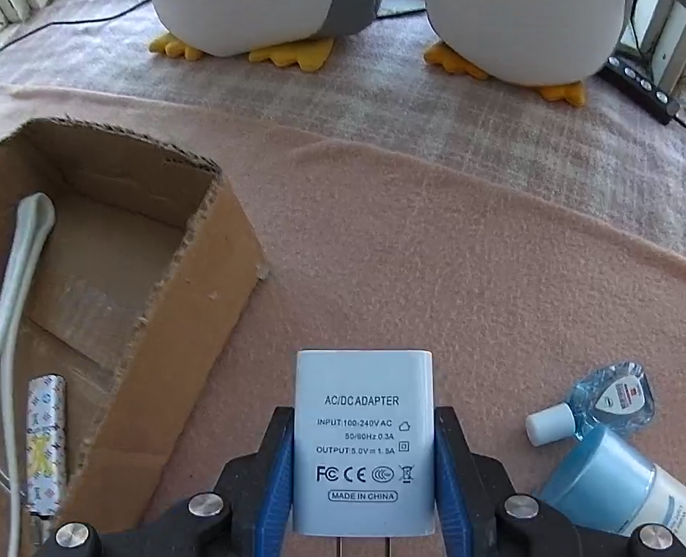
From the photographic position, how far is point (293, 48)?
0.901 ft

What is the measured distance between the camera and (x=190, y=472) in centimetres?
16.9

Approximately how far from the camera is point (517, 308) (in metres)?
0.19

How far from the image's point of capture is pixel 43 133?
19.8cm

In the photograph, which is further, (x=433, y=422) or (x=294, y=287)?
(x=294, y=287)

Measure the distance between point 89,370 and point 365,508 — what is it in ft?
0.51

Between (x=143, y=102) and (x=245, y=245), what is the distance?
0.18 metres

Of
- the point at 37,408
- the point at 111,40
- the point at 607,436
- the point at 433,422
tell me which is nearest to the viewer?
the point at 433,422

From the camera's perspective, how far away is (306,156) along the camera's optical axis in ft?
0.77

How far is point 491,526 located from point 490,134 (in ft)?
0.70

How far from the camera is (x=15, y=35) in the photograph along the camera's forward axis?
1.323ft

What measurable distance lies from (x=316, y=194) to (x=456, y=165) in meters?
0.07

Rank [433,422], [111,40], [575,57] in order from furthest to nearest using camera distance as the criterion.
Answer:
1. [111,40]
2. [575,57]
3. [433,422]

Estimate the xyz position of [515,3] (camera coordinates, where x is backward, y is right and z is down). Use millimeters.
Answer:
(-198, 89, -149)

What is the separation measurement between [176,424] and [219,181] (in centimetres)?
9.4

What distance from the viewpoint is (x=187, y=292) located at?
0.14 m

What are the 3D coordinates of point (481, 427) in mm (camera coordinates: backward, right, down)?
(-166, 55, 58)

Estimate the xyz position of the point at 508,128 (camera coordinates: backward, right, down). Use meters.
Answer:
(-0.237, 0.093, -0.086)

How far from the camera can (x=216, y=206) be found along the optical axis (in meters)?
0.15

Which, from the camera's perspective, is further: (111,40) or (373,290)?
(111,40)

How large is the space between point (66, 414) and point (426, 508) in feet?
0.56

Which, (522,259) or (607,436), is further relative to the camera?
(522,259)

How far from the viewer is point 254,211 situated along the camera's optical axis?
0.22 meters
